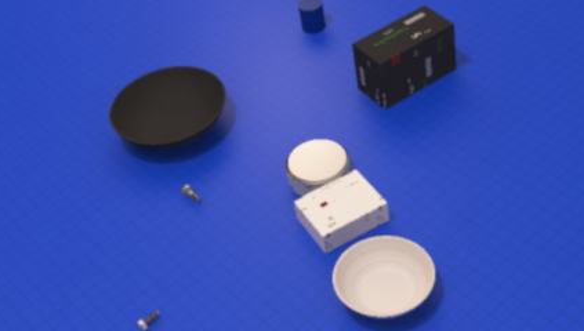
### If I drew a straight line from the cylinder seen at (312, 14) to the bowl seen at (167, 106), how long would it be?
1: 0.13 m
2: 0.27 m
2

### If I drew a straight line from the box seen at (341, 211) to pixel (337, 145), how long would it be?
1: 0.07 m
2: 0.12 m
2

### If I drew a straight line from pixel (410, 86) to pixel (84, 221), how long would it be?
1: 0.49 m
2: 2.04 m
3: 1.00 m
1

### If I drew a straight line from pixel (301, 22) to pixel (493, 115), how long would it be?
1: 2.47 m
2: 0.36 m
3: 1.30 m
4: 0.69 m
2

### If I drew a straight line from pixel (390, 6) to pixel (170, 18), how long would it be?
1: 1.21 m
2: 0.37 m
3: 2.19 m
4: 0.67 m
2

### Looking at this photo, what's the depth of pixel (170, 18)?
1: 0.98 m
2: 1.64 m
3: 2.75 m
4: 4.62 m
2

